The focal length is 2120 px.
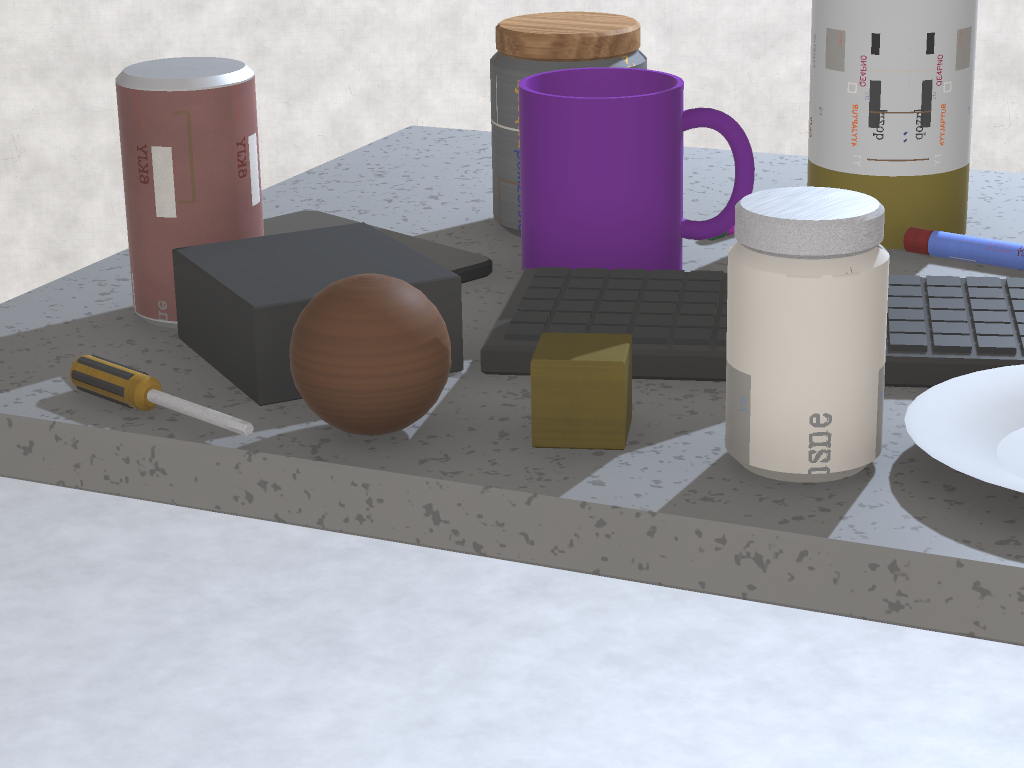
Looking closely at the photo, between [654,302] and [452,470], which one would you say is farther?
[654,302]

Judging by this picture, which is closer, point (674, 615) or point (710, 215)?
point (710, 215)

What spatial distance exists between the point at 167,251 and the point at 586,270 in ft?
0.672

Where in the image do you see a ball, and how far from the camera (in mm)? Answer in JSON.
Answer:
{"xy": [370, 354], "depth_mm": 841}

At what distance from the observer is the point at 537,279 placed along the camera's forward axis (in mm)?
1035

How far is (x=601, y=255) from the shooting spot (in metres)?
1.064

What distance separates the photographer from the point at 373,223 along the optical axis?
1.212 m

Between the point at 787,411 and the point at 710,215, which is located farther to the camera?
the point at 710,215

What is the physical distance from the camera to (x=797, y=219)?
0.787m

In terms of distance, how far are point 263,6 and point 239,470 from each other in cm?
271.5

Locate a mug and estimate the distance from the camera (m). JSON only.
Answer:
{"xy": [613, 169], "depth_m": 1.049}

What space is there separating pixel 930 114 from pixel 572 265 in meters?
0.213

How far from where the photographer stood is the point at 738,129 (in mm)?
1069

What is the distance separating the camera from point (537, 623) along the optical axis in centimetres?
244.9

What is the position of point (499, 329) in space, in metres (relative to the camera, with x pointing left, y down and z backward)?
(0.006, -0.025, -0.969)

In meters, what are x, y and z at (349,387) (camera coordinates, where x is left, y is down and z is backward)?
(0.065, 0.001, -0.844)

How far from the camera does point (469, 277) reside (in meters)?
1.092

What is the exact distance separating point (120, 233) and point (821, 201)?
289.5 centimetres

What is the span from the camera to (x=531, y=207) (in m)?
1.077
